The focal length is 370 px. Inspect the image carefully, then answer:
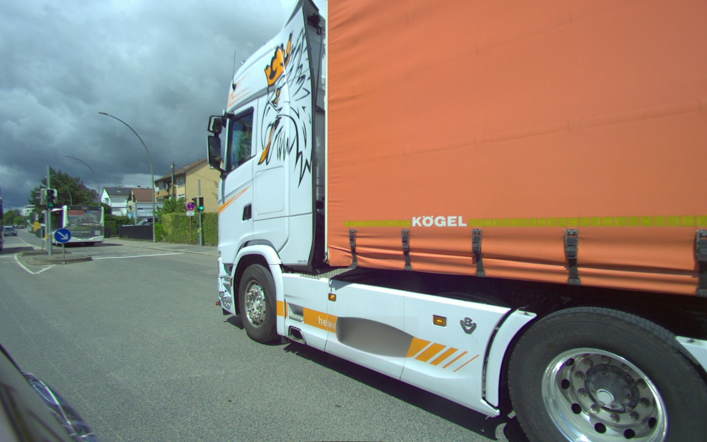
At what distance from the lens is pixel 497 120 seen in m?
2.30

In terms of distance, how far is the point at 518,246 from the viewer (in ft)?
7.38

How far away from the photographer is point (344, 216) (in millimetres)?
3481

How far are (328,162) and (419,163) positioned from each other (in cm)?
194

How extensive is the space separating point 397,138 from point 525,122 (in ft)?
8.70

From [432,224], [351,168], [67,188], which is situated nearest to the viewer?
[432,224]

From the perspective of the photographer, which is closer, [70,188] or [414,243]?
[414,243]

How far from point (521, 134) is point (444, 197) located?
2.77 feet

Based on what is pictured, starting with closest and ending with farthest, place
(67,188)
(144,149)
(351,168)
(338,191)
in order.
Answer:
1. (351,168)
2. (338,191)
3. (144,149)
4. (67,188)

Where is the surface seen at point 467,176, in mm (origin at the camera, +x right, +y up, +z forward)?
(792, 278, 2448)

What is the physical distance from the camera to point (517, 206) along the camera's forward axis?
7.27 ft

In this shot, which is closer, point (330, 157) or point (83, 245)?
point (330, 157)

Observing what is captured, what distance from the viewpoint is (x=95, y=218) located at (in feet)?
90.0

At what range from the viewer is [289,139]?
13.1ft

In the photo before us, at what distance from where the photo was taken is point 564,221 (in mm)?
2001

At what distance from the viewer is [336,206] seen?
350 centimetres

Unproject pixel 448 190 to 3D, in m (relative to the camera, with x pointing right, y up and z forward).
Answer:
(0.81, 0.23, 2.96)

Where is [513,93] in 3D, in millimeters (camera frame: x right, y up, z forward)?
(1017, 757, 2261)

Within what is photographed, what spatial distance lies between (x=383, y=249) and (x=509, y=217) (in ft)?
5.89

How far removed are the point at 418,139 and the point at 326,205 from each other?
83.9 inches

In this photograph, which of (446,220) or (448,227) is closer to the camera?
(448,227)

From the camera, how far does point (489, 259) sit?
237 centimetres

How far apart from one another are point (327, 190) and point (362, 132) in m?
0.77
